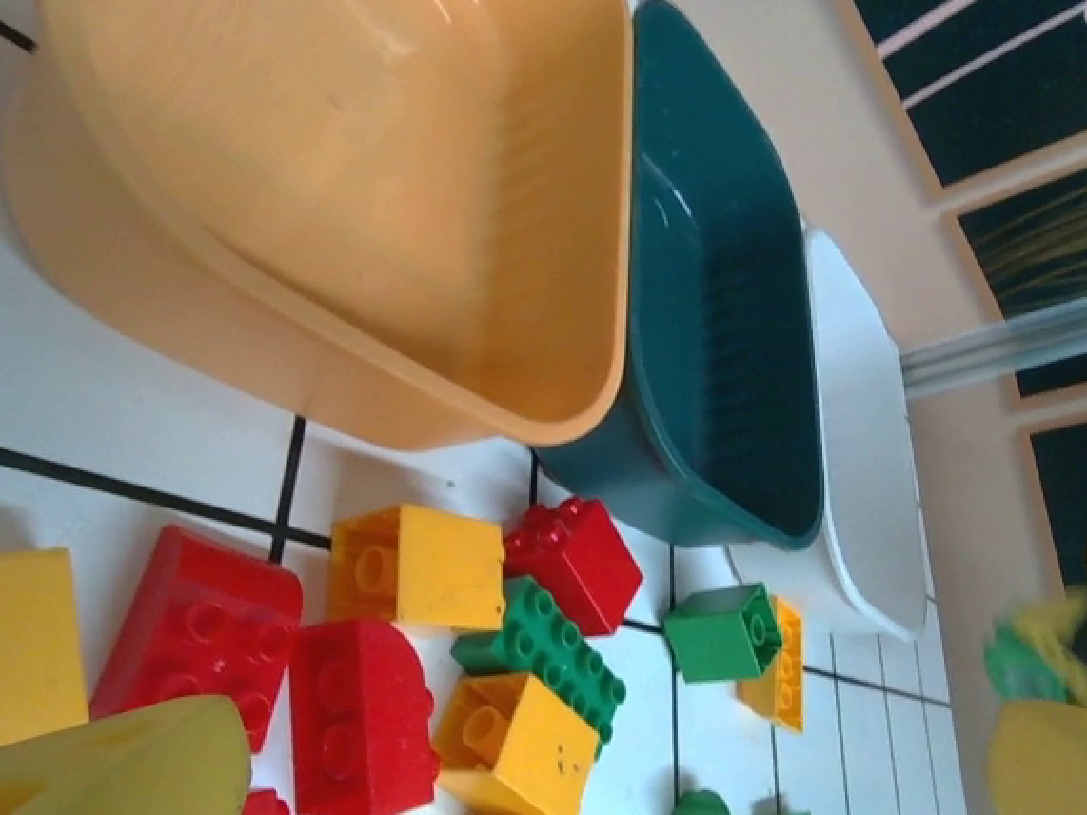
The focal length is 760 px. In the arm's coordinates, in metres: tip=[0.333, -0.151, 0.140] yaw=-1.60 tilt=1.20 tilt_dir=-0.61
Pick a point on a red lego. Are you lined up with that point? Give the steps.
Red lego: at (364, 715)
Going straight down, the gripper lands at: (127, 762)
Error right in the picture ≈ 0.037 m
Error up in the picture ≈ 0.011 m
Picture right, in the arm's axes = (cos(yaw), sin(yaw)) = (cos(-1.60), sin(-1.60)) = (-0.029, -1.000)
Picture up, in the arm's axes = (-sin(yaw), cos(yaw)) = (1.000, -0.029)
Move = error right * picture right + error up * picture up = 0.037 * (-0.029, -1.000) + 0.011 * (1.000, -0.029) = (0.010, -0.037) m
Target = tip + move = (0.333, -0.151) + (0.010, -0.037) = (0.343, -0.188) m
Distance to move = sqrt(0.010^2 + (-0.037)^2) = 0.038 m
Lined up (within 0.02 m)? 0.038 >= 0.02, so no
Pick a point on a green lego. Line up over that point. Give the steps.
Green lego: at (554, 657)
Going straight down, the gripper lands at: (127, 762)
Error right in the picture ≈ 0.118 m
Error up in the picture ≈ 0.037 m
Picture right, in the arm's axes = (cos(yaw), sin(yaw)) = (cos(-1.60), sin(-1.60)) = (-0.029, -1.000)
Picture up, in the arm's axes = (-sin(yaw), cos(yaw)) = (1.000, -0.029)
Move = error right * picture right + error up * picture up = 0.118 * (-0.029, -1.000) + 0.037 * (1.000, -0.029) = (0.034, -0.119) m
Target = tip + move = (0.333, -0.151) + (0.034, -0.119) = (0.367, -0.270) m
Distance to move = sqrt(0.034^2 + (-0.119)^2) = 0.124 m
Lined up before moving (within 0.02 m)? 0.124 >= 0.02, so no
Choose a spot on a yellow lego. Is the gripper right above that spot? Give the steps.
Yellow lego: at (511, 749)
Going straight down, the gripper lands at: (127, 762)
Error right in the picture ≈ 0.087 m
Error up in the picture ≈ 0.007 m
Picture right, in the arm's axes = (cos(yaw), sin(yaw)) = (cos(-1.60), sin(-1.60)) = (-0.029, -1.000)
Picture up, in the arm's axes = (-sin(yaw), cos(yaw)) = (1.000, -0.029)
Move = error right * picture right + error up * picture up = 0.087 * (-0.029, -1.000) + 0.007 * (1.000, -0.029) = (0.004, -0.087) m
Target = tip + move = (0.333, -0.151) + (0.004, -0.087) = (0.337, -0.238) m
Distance to move = sqrt(0.004^2 + (-0.087)^2) = 0.087 m
Lined up (within 0.02 m)? 0.087 >= 0.02, so no
